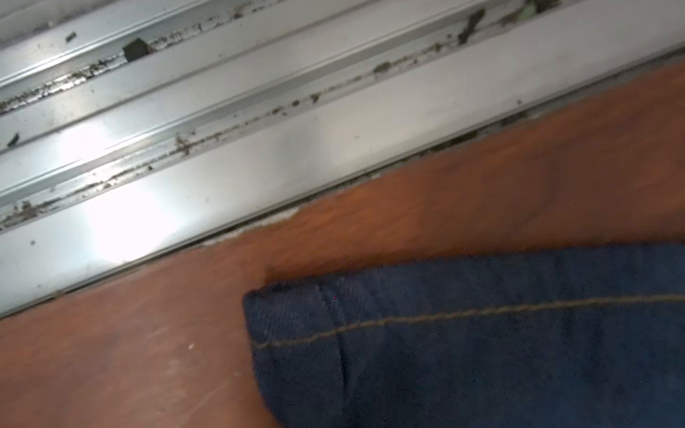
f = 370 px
is the spot at x=353, y=17 nearer to camera compared to the spot at x=443, y=368
Yes or no? No
Between the spot at x=13, y=392 and the spot at x=443, y=368, what's the distance? Give it in mm. No need to be exact. 109mm
How far into the scene is the spot at x=321, y=120, counting from the camera? Give it in mm. No need to be exact. 111mm
Give the depth of the spot at x=17, y=267 relative to the camera. Give it in mm. No need to be exact. 98mm
Determine the distance from the spot at x=353, y=17 to the spot at x=321, y=120. Give it in mm. No need to be exact. 34mm
